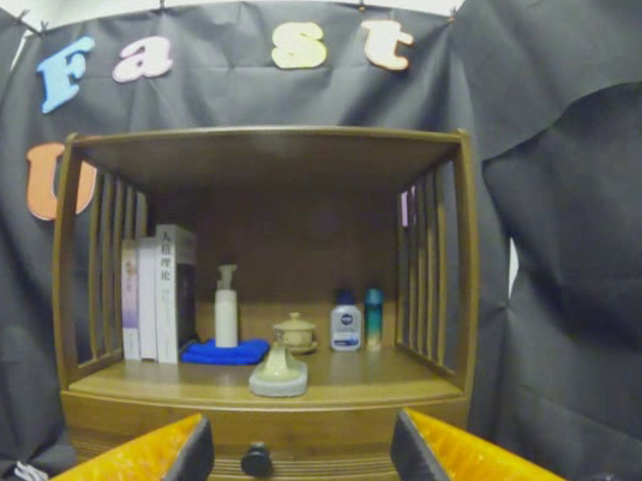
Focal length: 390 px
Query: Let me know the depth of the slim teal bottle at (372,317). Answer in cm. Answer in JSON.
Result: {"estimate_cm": 77.5}
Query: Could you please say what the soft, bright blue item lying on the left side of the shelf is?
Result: A folded blue cloth
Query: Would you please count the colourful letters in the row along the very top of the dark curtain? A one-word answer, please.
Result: Four
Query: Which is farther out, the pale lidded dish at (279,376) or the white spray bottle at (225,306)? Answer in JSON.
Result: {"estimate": "white spray bottle"}
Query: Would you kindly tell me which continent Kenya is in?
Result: Africa
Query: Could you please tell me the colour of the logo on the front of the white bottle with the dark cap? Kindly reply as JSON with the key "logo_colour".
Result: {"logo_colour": "blue"}
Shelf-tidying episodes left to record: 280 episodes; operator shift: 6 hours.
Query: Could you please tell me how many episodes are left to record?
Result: 280 episodes
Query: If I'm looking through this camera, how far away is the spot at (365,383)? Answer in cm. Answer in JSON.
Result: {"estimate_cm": 52.2}
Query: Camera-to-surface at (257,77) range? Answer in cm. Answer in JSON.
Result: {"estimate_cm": 123.3}
